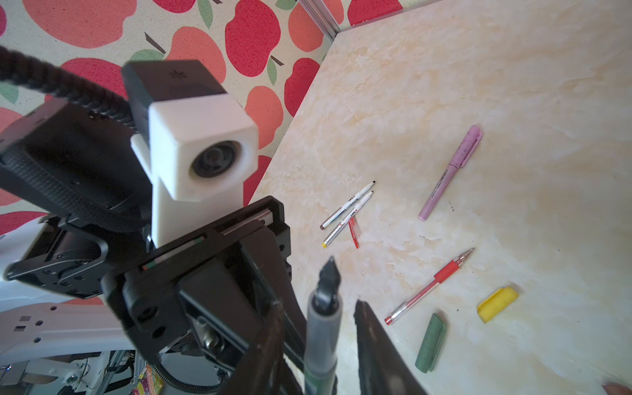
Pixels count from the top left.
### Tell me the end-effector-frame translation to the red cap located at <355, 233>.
6.4 cm to the right, 14.5 cm down and 24.1 cm forward

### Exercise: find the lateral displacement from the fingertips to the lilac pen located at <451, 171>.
18.0 cm to the right

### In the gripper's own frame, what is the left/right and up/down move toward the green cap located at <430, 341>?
12.5 cm to the right and 16.4 cm down

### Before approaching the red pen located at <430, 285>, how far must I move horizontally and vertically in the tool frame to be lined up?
13.7 cm to the right and 13.2 cm down

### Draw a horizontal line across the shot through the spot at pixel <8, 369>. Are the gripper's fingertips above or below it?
above

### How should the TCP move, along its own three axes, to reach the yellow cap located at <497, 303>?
17.9 cm to the right, 10.8 cm down and 8.4 cm forward

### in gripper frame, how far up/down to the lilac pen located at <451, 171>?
2.7 cm down

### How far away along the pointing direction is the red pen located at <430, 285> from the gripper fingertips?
12.6 cm

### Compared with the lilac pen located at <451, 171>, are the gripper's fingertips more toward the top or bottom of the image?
bottom

